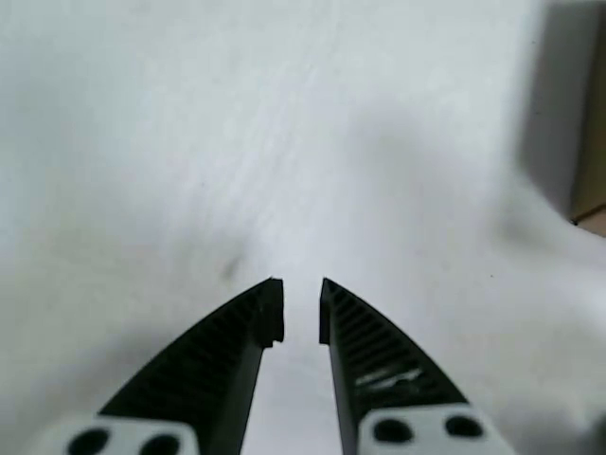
distance from camera to pixel (467, 289) in millimeters? Number only. 177
Work out how far pixel (100, 299) is from pixel (133, 212). Give it in millimeters. Number only. 35
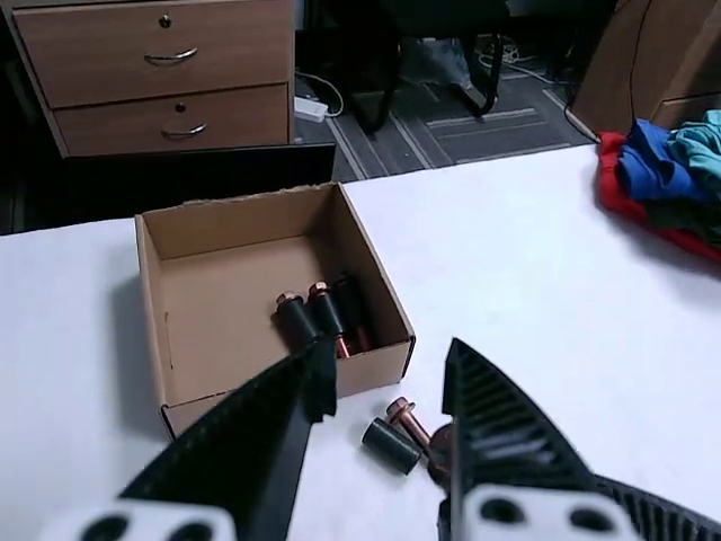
distance from camera to pixel (385, 133) in millimeters? Number only. 1834
Work out how far pixel (500, 400) is from pixel (316, 242). Give it in millimeters. Number only. 334
